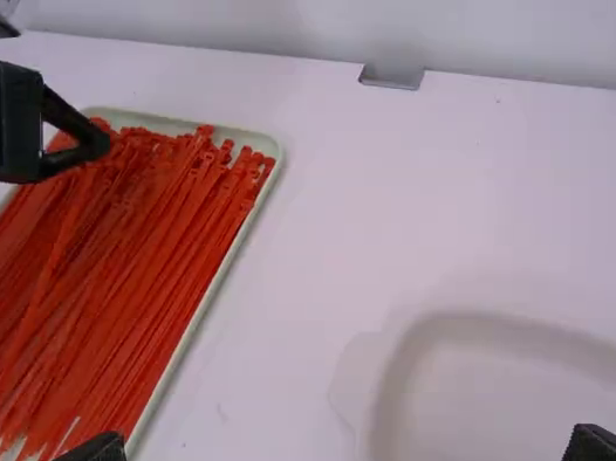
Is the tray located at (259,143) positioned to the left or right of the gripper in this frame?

left

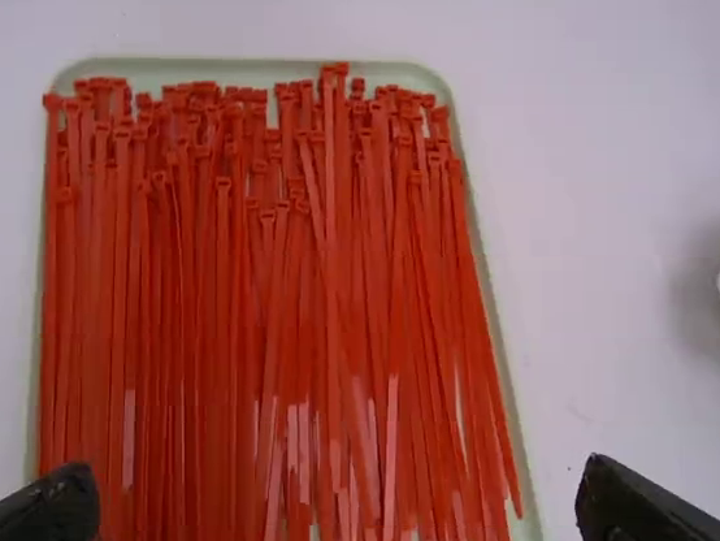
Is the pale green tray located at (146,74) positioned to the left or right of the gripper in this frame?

left

